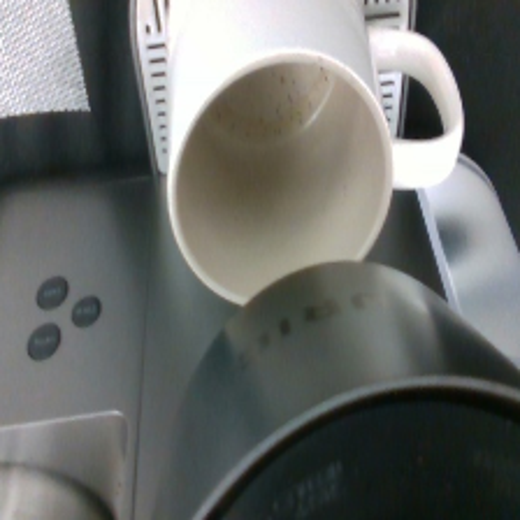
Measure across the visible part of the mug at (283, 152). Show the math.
Real size ≈ 12.4 cm
Endpoints: (170, 152), (458, 152)
Apparent size = 458 - 170 = 288 px
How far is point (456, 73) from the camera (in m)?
0.348
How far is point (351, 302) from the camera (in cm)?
11.9
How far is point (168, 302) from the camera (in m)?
0.290
